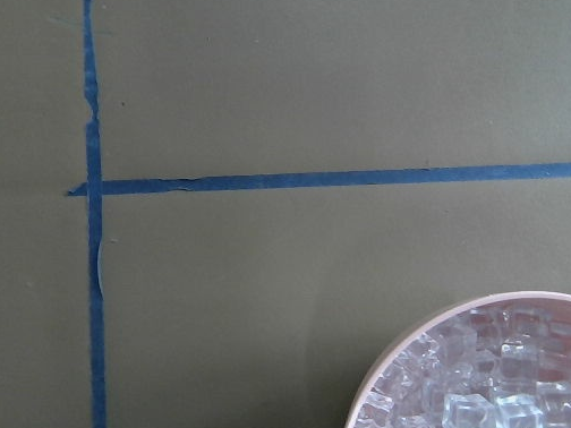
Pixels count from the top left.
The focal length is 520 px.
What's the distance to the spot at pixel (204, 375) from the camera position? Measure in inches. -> Roughly 14.4 inches.
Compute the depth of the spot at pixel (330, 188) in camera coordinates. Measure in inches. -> Roughly 14.4 inches.
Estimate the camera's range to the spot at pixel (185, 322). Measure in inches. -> Roughly 14.5 inches.
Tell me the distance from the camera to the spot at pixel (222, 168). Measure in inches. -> Roughly 14.5 inches.
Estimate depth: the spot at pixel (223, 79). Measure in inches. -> Roughly 14.5 inches.
